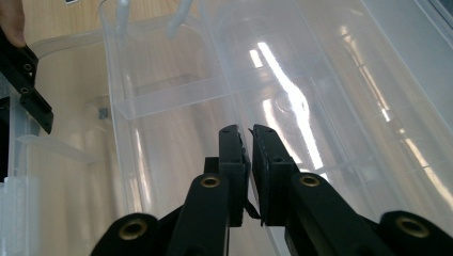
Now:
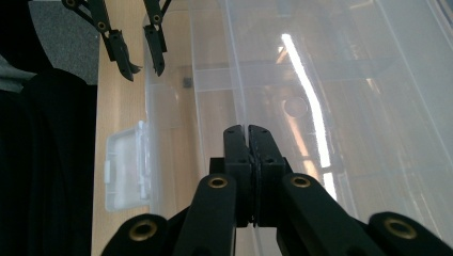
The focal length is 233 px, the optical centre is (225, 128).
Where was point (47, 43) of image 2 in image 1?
hidden
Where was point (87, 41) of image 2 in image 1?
hidden
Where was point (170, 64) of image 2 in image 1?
[85, 97]
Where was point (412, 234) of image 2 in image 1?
on the gripper
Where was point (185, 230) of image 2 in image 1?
on the gripper
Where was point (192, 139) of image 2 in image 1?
[109, 171]
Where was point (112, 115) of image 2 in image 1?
hidden
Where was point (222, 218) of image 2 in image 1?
on the gripper
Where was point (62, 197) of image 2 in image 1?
out of view
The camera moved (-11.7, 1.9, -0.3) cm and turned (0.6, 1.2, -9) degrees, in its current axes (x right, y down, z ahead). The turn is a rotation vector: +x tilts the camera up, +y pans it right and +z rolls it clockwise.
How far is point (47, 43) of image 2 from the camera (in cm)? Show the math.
In image 1: hidden, so can't triangulate
Depth by eye ≈ 105.9 cm
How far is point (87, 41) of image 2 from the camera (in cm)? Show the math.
In image 1: hidden, so can't triangulate
Depth by eye ≈ 108.2 cm
